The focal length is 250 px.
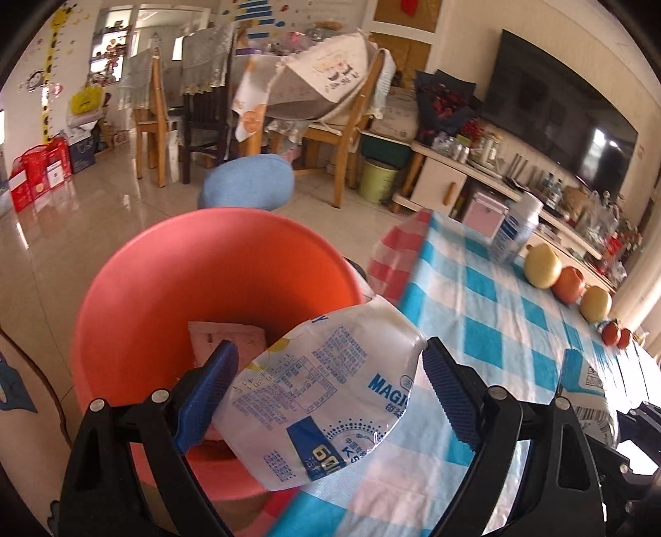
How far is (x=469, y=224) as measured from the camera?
4.105 ft

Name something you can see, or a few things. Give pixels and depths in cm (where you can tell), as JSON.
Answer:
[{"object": "coral-pink bin", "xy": [124, 269], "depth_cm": 16.0}, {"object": "blue stool cushion", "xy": [248, 182], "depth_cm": 44.6}, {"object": "apple", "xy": [570, 285]}, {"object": "white bottle", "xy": [517, 231], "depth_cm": 34.5}, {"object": "pinkish wrapper", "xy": [249, 339], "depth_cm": 27.3}]

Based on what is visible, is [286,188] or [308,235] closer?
[308,235]

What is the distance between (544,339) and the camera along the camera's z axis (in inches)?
10.08

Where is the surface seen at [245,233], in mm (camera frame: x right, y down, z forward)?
(-81, -37, 224)

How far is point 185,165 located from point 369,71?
3.817 feet

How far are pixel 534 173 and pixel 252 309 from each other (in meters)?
1.814

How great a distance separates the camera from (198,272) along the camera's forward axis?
23.1 centimetres

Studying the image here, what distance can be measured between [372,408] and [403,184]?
1.503 m

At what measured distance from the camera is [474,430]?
2.38 inches

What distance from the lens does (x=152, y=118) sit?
1.051m

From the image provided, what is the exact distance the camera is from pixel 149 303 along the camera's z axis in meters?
0.192

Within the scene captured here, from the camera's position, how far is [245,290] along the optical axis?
25.9cm

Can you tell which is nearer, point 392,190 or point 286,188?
point 286,188

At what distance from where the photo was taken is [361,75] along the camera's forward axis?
879 mm

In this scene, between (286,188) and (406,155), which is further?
(406,155)

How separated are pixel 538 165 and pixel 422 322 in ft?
5.606

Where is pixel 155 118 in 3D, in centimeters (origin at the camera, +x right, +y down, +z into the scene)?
(-107.9, -94.3, 104.7)
